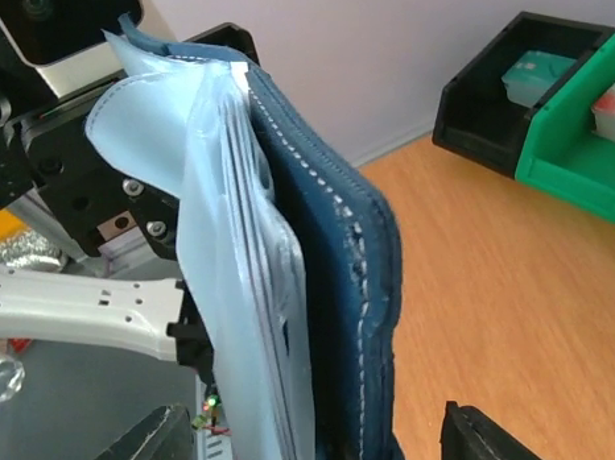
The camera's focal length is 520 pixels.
Which of the two, pixel (606, 123) or pixel (320, 19), is further from the camera?
pixel (320, 19)
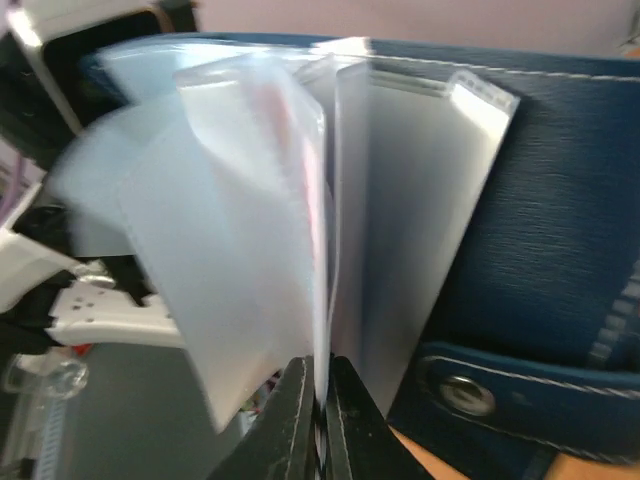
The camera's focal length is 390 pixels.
Which of the two, pixel (57, 428) or pixel (181, 432), is further from the camera?
pixel (57, 428)
